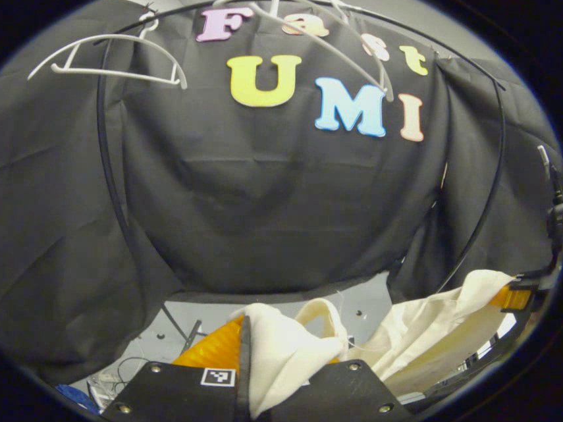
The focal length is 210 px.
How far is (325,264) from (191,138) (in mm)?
1036

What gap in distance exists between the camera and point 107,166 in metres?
0.347

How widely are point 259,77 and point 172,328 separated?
1.575 m

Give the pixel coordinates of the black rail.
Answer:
(380,17)

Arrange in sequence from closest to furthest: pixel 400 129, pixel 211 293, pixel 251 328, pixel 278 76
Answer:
pixel 251 328 → pixel 278 76 → pixel 400 129 → pixel 211 293

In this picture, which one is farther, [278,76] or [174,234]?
[174,234]

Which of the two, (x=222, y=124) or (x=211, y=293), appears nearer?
(x=222, y=124)

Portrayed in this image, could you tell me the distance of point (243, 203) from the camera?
3.088ft

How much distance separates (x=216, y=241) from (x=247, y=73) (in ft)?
3.012

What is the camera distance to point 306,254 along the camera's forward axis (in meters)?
1.110

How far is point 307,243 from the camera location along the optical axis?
107.8cm

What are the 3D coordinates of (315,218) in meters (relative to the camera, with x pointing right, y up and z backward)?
(0.169, -0.040, -1.023)

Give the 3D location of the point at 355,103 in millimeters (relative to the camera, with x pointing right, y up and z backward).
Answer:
(368, 575, -838)

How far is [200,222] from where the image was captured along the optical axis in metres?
0.947

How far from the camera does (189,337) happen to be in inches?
34.03

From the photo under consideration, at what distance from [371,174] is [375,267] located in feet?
2.531

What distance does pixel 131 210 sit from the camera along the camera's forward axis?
87.1cm

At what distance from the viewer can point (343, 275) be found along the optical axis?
1275 millimetres
